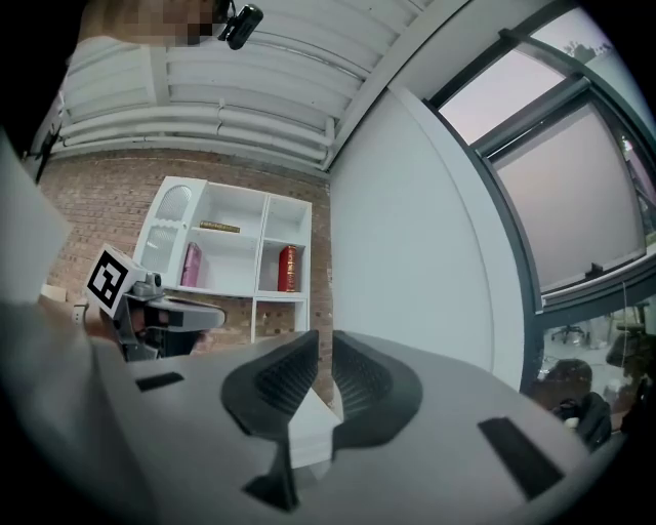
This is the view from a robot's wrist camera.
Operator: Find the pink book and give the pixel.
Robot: column 191, row 265
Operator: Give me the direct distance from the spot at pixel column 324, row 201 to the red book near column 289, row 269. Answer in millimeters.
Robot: 920 mm
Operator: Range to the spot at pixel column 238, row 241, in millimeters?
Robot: 842 mm
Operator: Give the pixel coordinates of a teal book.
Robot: There isn't a teal book in this view.
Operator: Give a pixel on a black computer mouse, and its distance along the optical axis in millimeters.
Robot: No black computer mouse in view, so I can't say.
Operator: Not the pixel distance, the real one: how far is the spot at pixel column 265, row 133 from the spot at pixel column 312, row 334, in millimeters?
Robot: 1529 mm
